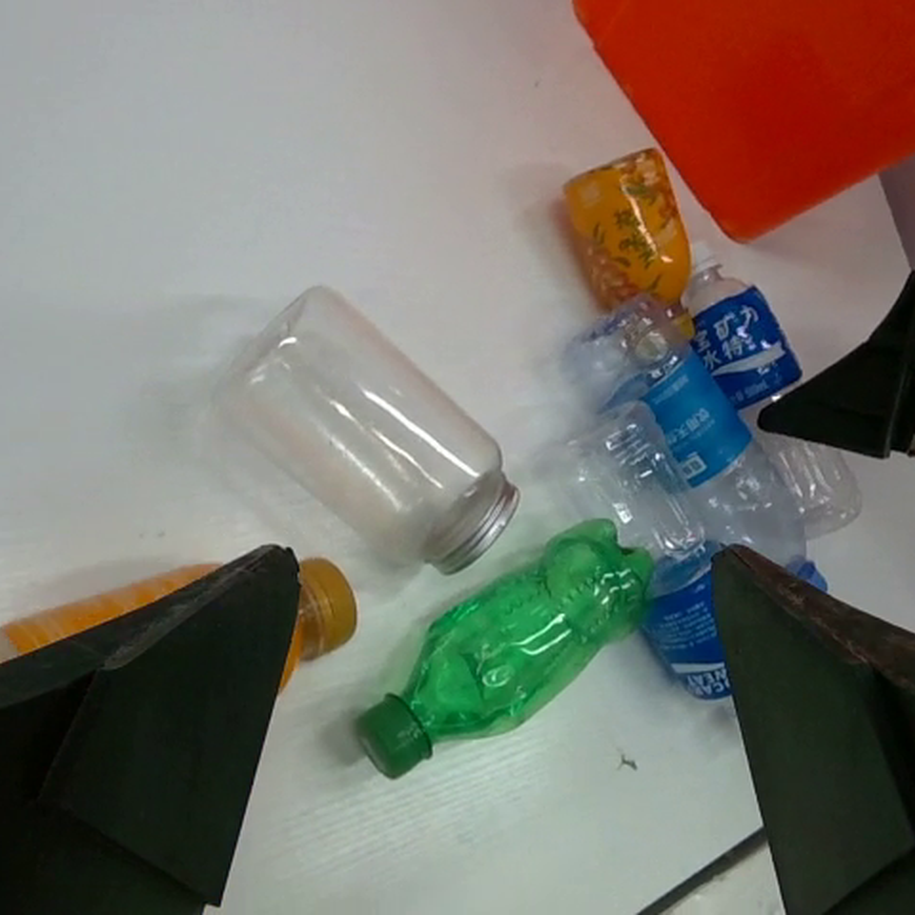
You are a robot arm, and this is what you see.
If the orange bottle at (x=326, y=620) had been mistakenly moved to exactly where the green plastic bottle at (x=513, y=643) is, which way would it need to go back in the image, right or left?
left
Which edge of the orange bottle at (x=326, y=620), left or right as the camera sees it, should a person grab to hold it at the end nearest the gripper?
right
